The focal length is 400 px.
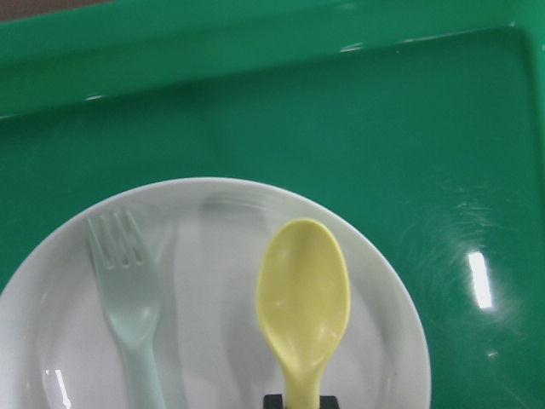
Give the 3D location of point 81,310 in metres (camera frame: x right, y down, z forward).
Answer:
(-0.084, 0.046, 0.174)

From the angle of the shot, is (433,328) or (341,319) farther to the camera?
(433,328)

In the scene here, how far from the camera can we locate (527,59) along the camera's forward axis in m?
0.18

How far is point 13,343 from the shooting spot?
166 mm

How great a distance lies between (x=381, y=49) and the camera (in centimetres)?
17.4

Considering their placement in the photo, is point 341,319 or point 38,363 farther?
point 38,363

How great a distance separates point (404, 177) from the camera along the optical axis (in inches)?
7.13

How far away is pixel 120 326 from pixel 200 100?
4.16 inches

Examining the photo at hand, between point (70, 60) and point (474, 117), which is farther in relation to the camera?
point (474, 117)

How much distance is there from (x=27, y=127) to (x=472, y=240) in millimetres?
205

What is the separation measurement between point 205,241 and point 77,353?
0.08 m

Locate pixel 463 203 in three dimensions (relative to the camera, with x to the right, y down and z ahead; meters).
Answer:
(0.089, -0.001, 0.184)

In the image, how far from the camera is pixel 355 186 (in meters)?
0.18

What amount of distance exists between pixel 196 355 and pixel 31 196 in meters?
0.10

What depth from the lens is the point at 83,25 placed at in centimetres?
13.8

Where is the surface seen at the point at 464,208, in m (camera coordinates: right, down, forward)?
(0.089, 0.001, 0.184)

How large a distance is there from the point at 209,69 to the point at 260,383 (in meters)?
0.14

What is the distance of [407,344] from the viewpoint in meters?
0.17

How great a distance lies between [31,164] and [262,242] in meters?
0.10

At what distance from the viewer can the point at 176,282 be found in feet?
0.57

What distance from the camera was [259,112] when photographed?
0.570 ft
